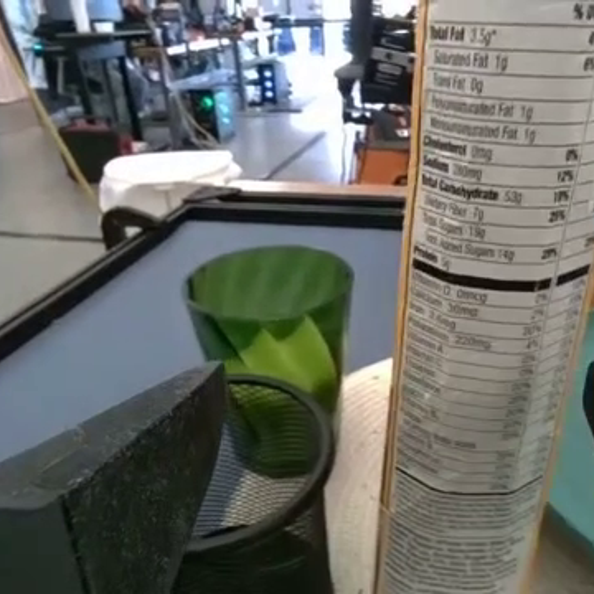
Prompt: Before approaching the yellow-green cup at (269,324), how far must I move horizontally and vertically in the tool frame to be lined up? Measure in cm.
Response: 5.5cm left, then 4.5cm down

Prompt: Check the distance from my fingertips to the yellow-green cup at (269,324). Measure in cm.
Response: Approx. 16.3cm

